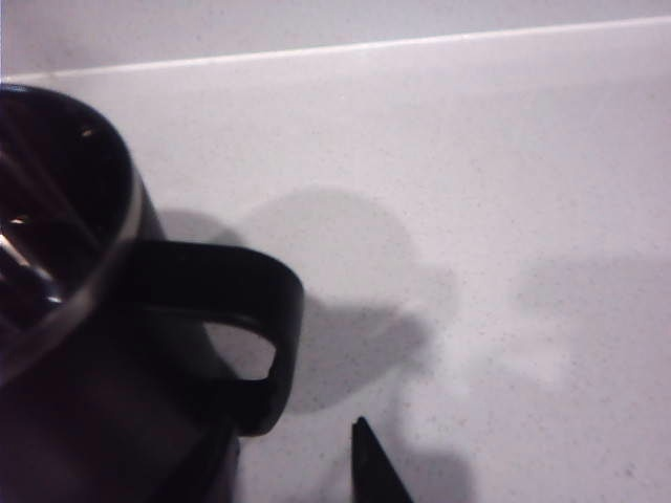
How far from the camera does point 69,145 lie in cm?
11.4

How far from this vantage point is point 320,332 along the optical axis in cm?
19.6

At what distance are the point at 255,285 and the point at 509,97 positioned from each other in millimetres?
259

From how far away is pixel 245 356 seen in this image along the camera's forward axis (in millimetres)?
189

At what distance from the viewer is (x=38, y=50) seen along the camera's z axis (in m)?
0.29

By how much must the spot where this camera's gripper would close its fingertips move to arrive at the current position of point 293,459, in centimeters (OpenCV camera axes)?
(-0.8, 3.6, 7.0)

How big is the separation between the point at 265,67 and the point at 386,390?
23.1cm

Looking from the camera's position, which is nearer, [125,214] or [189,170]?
[125,214]

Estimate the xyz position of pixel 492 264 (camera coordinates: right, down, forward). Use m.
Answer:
(0.069, 0.007, 0.219)

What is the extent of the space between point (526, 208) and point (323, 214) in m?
0.10

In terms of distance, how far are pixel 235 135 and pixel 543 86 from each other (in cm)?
19.8

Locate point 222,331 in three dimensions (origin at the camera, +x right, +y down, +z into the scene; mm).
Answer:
(-49, 33, 195)

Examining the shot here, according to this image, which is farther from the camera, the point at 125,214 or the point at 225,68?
the point at 225,68

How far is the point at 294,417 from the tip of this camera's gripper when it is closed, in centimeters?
8.3

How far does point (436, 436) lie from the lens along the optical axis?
6.74 inches

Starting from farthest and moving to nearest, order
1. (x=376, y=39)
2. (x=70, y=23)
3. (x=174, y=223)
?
1. (x=376, y=39)
2. (x=70, y=23)
3. (x=174, y=223)

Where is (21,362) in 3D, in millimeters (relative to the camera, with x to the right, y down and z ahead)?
(-50, 18, 75)

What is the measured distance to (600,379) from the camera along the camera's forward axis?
7.29 inches

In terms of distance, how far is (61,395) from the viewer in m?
0.09

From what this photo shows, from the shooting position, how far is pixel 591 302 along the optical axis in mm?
207

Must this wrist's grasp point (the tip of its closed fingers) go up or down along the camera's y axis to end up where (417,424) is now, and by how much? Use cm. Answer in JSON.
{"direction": "down", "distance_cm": 2.6}

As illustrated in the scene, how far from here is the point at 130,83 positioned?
11.91 inches

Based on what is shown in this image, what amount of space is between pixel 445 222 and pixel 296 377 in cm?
10.6

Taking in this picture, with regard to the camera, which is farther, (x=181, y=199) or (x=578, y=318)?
(x=181, y=199)

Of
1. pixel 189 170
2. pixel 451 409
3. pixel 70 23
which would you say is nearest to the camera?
pixel 451 409

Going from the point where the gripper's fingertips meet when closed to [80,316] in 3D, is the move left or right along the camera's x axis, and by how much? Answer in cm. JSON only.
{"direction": "left", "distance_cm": 3.5}

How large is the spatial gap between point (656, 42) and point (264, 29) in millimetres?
282
